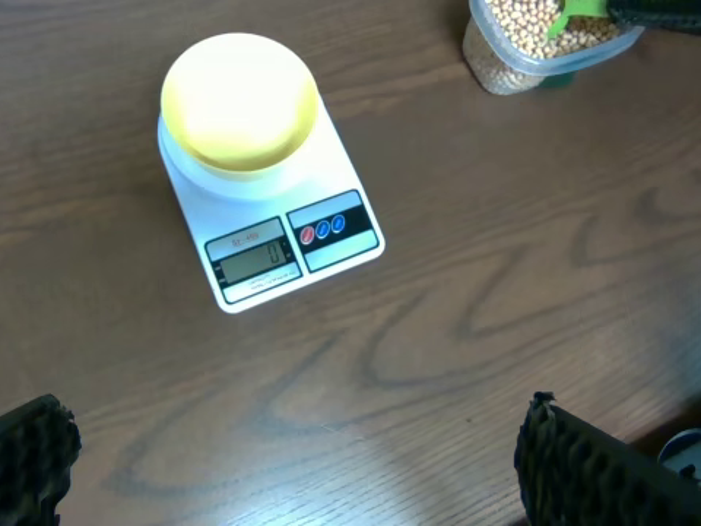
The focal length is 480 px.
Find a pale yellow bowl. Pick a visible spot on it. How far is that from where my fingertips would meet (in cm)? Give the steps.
Where the fingertips would meet: pixel (297, 431), depth ≈ 9.5 cm
Pale yellow bowl: pixel (237, 88), depth ≈ 39.5 cm
Forward = object depth − fingertip depth = 39.5 − 9.5 = 30.0 cm
Right of the fingertips ≈ -5.3 cm
Down from the fingertips ≈ -18.0 cm
Straight-line distance = √(forward² + right² + down²) = √(30.0² + (-5.3)² + (-18.0)²) = 35.4 cm
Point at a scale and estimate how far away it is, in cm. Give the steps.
Pixel: (284, 227)
Opposite edges: (186, 220), (348, 157)
Span in the image = √((348 − 186)² + (220 − 157)²) = 174 px
True span ≈ 15.1 cm
Distance = focal length × true span ÷ span in the image = 480 × 15.1 ÷ 174 = 41.7 cm
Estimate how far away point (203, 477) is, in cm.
36.3
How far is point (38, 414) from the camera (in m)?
0.083
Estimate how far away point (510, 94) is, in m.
0.481
